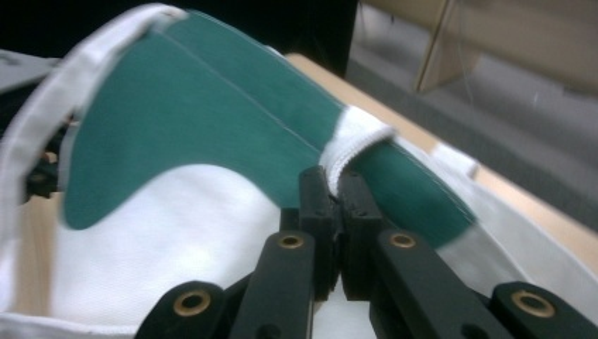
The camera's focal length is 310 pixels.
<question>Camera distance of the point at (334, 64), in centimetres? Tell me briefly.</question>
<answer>The camera sees the point at (334, 64) at a depth of 159.0 centimetres.</answer>
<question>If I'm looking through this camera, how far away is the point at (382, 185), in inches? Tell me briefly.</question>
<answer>In this image, the depth of the point at (382, 185) is roughly 5.8 inches.</answer>
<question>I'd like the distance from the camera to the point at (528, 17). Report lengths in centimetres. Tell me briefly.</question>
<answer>The estimated depth of the point at (528, 17) from the camera is 129.4 centimetres.</answer>
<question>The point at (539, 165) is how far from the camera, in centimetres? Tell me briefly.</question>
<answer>From where the picture was taken, the point at (539, 165) is about 146.9 centimetres away.</answer>
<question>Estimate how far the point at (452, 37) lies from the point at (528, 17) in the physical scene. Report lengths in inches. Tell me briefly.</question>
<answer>The estimated distance from the point at (452, 37) to the point at (528, 17) is 13.8 inches.</answer>
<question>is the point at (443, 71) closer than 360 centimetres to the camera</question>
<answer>yes</answer>
